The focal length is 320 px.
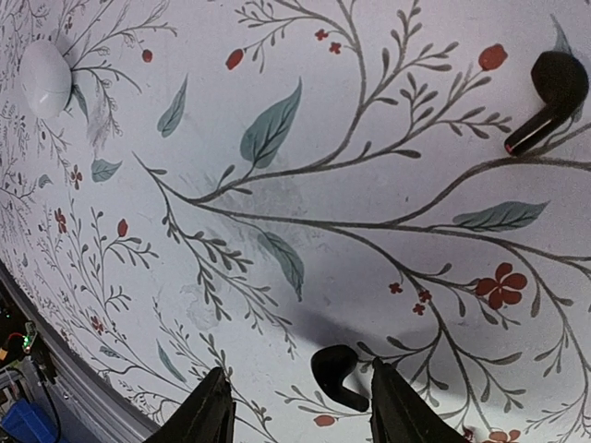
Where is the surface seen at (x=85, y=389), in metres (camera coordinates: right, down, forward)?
(-0.219, 0.177, 0.242)

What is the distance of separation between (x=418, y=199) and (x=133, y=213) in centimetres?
12.4

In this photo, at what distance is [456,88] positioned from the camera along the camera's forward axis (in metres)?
0.07

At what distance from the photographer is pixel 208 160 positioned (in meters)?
0.11

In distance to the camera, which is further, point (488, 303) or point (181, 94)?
point (181, 94)

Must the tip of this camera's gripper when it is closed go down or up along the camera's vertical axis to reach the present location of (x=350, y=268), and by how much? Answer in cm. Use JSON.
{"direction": "up", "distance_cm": 3.7}

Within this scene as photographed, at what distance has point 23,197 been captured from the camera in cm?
20.8

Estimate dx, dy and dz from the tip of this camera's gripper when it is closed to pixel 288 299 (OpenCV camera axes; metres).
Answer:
(-0.004, -0.024, 0.017)

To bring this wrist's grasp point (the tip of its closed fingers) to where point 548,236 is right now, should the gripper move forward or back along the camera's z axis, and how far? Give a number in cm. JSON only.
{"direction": "back", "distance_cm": 2.2}

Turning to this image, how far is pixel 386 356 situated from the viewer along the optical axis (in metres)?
0.10

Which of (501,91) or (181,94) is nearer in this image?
(501,91)

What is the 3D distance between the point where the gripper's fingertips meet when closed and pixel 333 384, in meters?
0.01

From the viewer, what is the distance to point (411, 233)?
8.8 cm

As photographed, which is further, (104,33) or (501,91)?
(104,33)

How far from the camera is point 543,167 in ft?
0.22

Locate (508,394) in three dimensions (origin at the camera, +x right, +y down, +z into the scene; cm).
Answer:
(7.6, 6.3, 8.3)

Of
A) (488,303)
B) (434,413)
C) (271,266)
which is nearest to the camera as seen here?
(434,413)

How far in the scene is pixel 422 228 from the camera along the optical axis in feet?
0.28

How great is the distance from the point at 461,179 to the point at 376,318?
0.170ft

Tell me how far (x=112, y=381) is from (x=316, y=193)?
230mm

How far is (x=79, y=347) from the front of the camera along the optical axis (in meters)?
0.21

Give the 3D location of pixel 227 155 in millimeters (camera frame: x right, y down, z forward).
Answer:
(-24, -23, 108)

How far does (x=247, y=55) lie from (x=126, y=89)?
68mm

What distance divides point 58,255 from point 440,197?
0.25 meters

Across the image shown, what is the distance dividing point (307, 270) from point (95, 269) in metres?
0.14

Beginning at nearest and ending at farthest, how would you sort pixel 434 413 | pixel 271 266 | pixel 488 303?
pixel 434 413 → pixel 488 303 → pixel 271 266

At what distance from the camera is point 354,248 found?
9.7 centimetres
